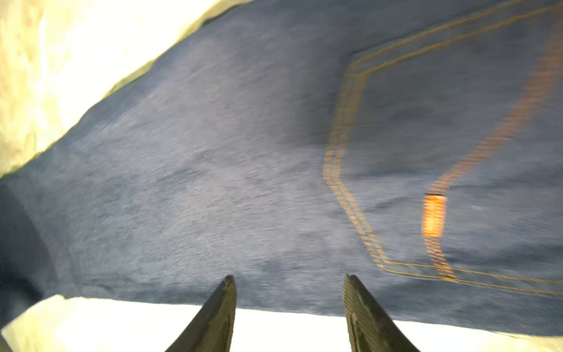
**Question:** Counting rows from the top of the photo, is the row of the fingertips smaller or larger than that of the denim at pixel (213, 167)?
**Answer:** The row number is larger for the fingertips.

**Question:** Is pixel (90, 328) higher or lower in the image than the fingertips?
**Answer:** In the image, pixel (90, 328) appears lower than the fingertips.

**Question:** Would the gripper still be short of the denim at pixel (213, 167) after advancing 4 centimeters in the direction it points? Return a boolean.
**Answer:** True

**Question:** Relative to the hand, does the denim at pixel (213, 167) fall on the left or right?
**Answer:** Going by the photo, left.

